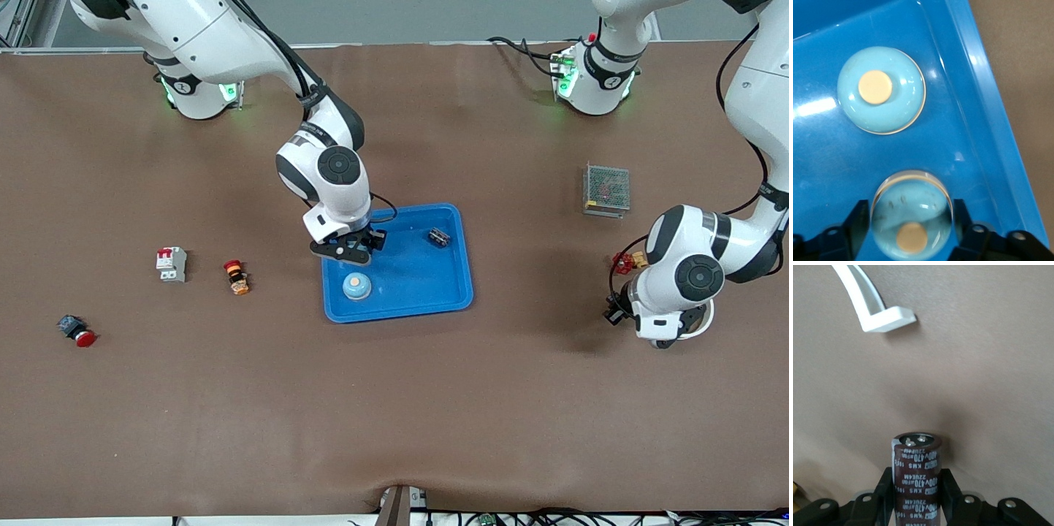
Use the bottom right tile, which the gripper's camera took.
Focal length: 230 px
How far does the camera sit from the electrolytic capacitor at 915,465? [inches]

4.9 in

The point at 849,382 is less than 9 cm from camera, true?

no

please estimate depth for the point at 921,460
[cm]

12.3 cm

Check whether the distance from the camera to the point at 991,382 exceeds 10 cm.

yes

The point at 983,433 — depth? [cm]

15.3 cm

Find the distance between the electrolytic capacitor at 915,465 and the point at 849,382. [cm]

8.2 cm

